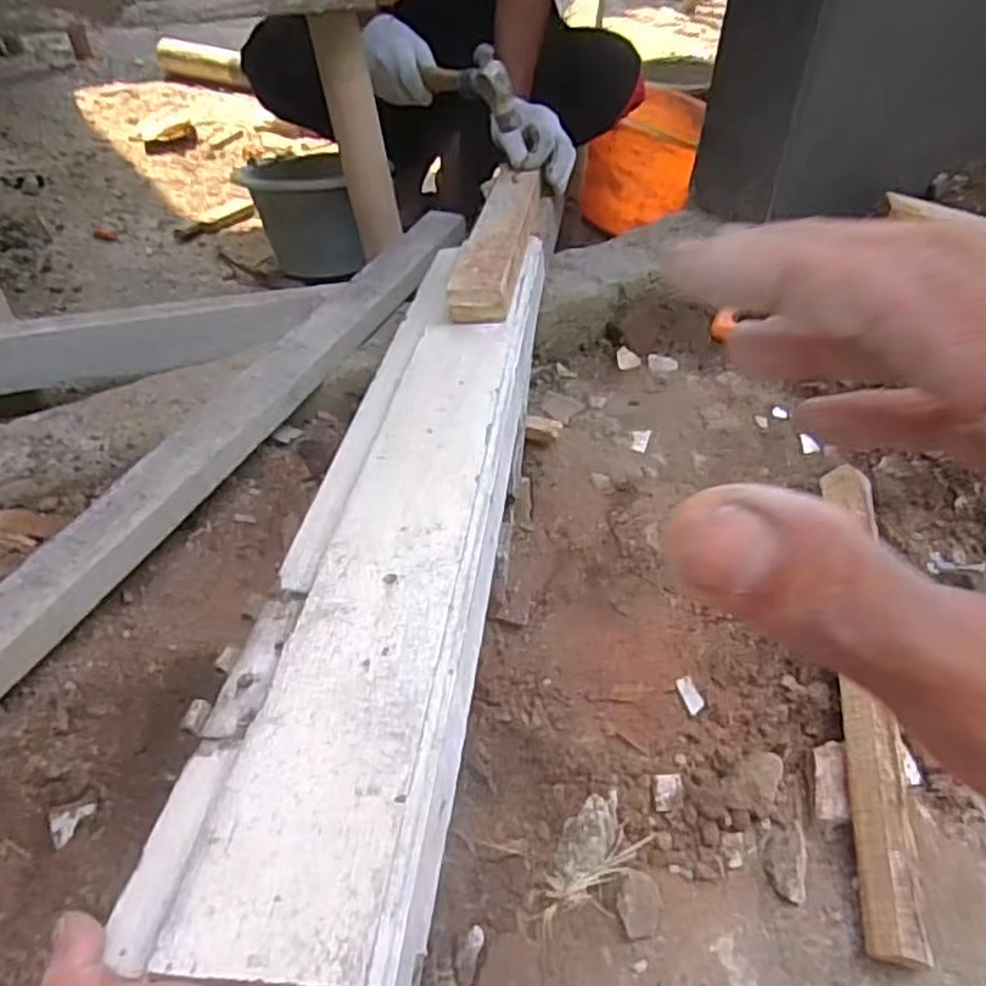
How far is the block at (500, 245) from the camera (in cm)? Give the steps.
Endpoints: (514, 171), (471, 323)
Actual size: about 18.6 cm
Apparent size = sqrt((514 - 471)^2 + (323 - 171)^2) = 158 px
Focal length: about 760 px
Depth = focal length * actual size / apparent size = 760 * 18.6 / 158 = 89.5 cm
